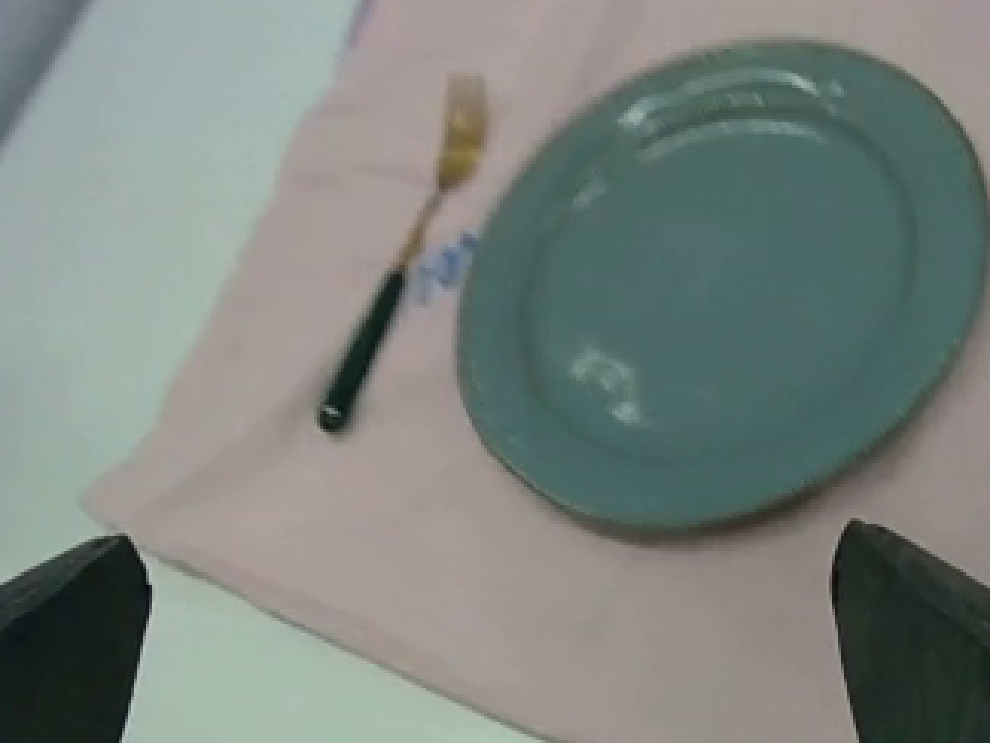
<question>Does the plate at pixel (723, 284) measure less than 30 cm from side to side?
[A] Yes [B] No</question>
<answer>[A] Yes</answer>
